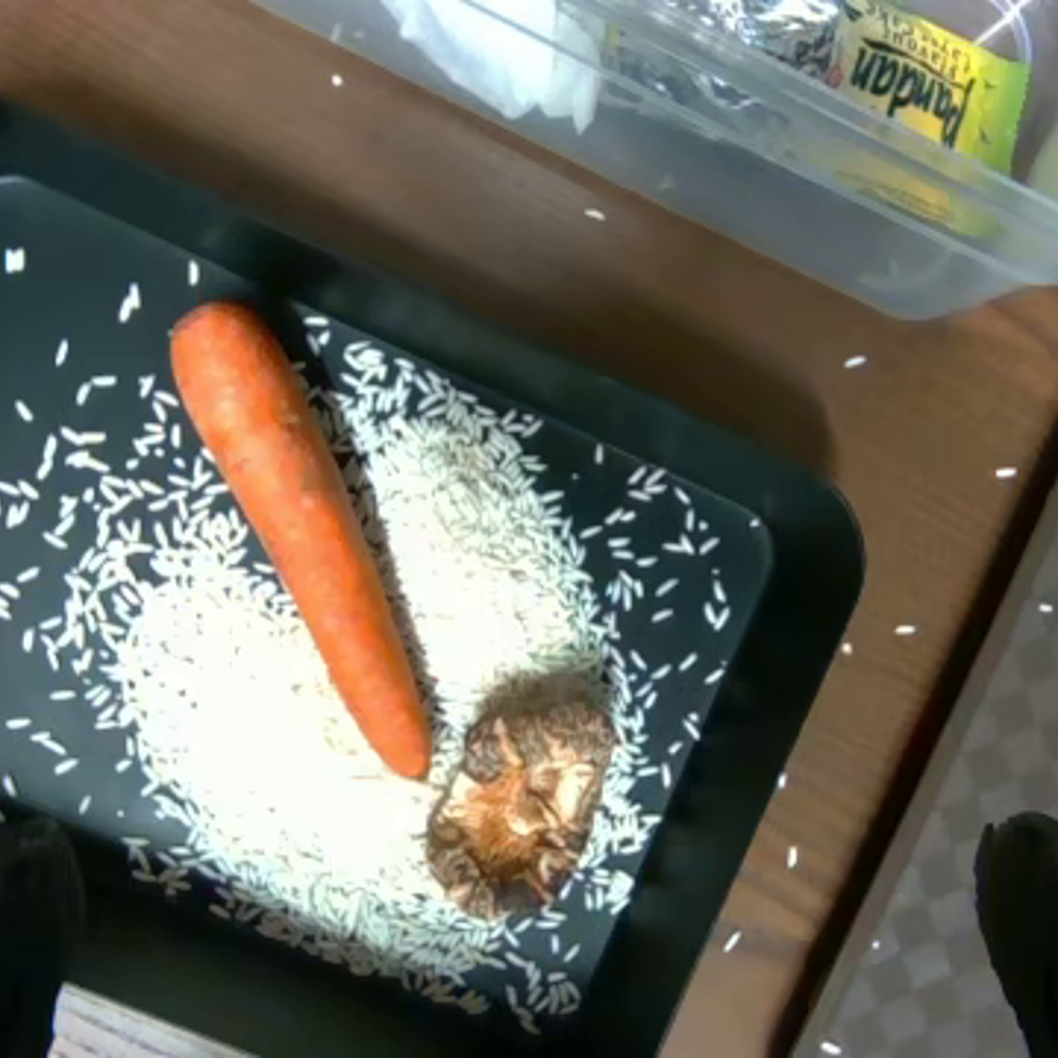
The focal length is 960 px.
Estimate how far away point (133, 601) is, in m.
0.262
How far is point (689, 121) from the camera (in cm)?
21.7
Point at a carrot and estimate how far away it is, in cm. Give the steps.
Pixel: (242, 395)
Endpoints: (198, 308), (428, 768)
Apparent span = √((428 − 198)² + (768 − 308)²) = 514 px
Real span ≈ 13.3 cm
Depth = focal length × real span ÷ apparent span = 960 × 13.3 ÷ 514 = 24.8 cm
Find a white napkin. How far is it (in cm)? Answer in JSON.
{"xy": [504, 63], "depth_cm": 24.4}
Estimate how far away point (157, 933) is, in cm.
25.8
